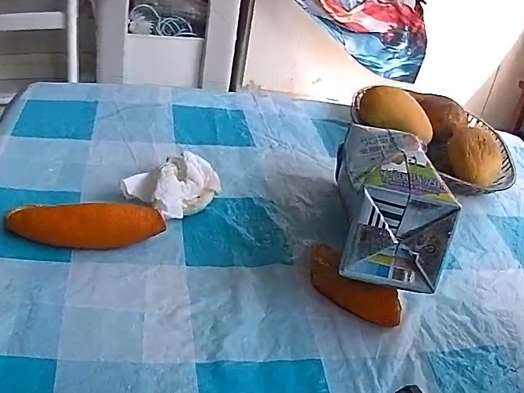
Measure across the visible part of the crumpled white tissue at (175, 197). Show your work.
Physical size ~ 3.1 cm
Edge pixels: (161, 165), (185, 217)
Size in the image = sqrt((185 - 161)**2 + (217 - 165)**2) = 57 px
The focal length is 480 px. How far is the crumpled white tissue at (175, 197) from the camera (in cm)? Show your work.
Distance = focal length * physical size / size in the image = 480 * 3.1 / 57 = 26.1 cm
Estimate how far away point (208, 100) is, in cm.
36.4
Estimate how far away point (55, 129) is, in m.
0.312
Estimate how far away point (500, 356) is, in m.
0.204
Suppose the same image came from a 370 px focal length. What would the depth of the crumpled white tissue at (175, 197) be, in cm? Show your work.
Distance = focal length * physical size / size in the image = 370 * 3.1 / 57 = 20.1 cm
